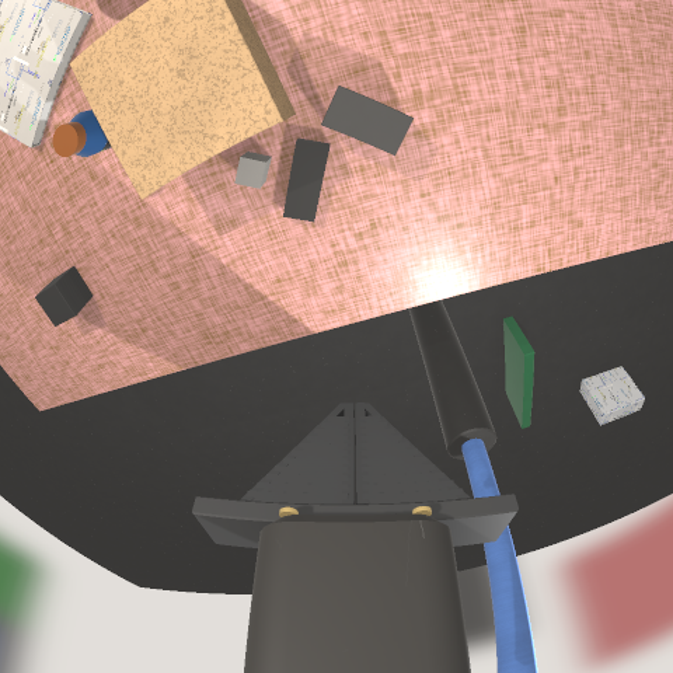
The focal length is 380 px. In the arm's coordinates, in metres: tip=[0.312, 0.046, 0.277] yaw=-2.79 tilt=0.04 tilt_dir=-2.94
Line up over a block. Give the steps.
Block: at (306, 180)
Spot straight below the gripper: (342, 192)
Offset right in the image ≈ -0.036 m
Offset up in the image ≈ 0.020 m
Image right, in the arm's axes = (cos(yaw), sin(yaw)) = (cos(-2.79), sin(-2.79)) = (-0.939, -0.344)
Image up, in the arm's axes = (-sin(yaw), cos(yaw)) = (0.344, -0.939)
Move = offset right × image right + offset up × image up = -0.036 × (-0.939, -0.344) + 0.020 × (0.344, -0.939) = (0.041, -0.006) m
New position = tip + move = (0.312, 0.046) + (0.041, -0.006) = (0.353, 0.040) m
Length of the move = √(0.041² + (-0.006)²) = 0.041 m
Lined up before moving (within 0.02 m)? 0.041 ≥ 0.02, so no
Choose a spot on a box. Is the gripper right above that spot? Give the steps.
Box: at (366, 119)
Spot straight below the gripper: (342, 192)
Offset right in the image ≈ 0.020 m
Offset up in the image ≈ 0.081 m
Image right, in the arm's axes = (cos(yaw), sin(yaw)) = (cos(-2.79), sin(-2.79)) = (-0.939, -0.344)
Image up, in the arm's axes = (-sin(yaw), cos(yaw)) = (0.344, -0.939)
Move = offset right × image right + offset up × image up = 0.020 × (-0.939, -0.344) + 0.081 × (0.344, -0.939) = (0.009, -0.083) m
New position = tip + move = (0.312, 0.046) + (0.009, -0.083) = (0.321, -0.037) m
Length of the move = √(0.009² + (-0.083)²) = 0.083 m
Lined up (within 0.02 m)? 0.083 ≥ 0.02, so no
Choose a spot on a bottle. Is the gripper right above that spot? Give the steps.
Bottle: at (80, 136)
Spot straight below the gripper: (342, 192)
Offset right in the image ≈ -0.221 m
Offset up in the image ≈ 0.103 m
Image right, in the arm's axes = (cos(yaw), sin(yaw)) = (cos(-2.79), sin(-2.79)) = (-0.939, -0.344)
Image up, in the arm's axes = (-sin(yaw), cos(yaw)) = (0.344, -0.939)
Move = offset right × image right + offset up × image up = -0.221 × (-0.939, -0.344) + 0.103 × (0.344, -0.939) = (0.243, -0.021) m
New position = tip + move = (0.312, 0.046) + (0.243, -0.021) = (0.555, 0.025) m
Length of the move = √(0.243² + (-0.021)²) = 0.244 m
Lined up (within 0.02 m)? 0.244 ≥ 0.02, so no
